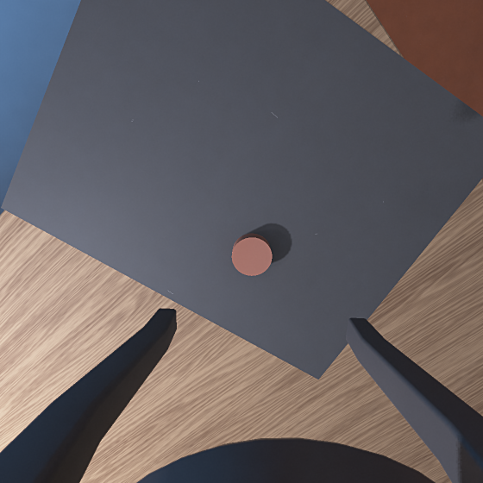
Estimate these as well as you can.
* **the surface at (160, 203) left or right of hand:** Left
* **the surface at (93, 228) left or right of hand:** Left
* **the surface at (321, 172) left or right of hand:** Right
* **distance, fingertips to the cap:** 0.119 m
* **the surface at (321, 172) vertical misalignment, end effector frame:** 0.067 m up
* **the surface at (160, 203) along-axis offset from fingertips:** 0.133 m
